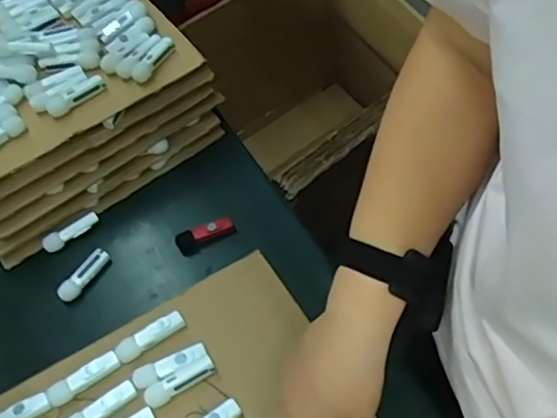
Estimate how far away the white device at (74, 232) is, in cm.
68.2
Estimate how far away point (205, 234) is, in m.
0.673
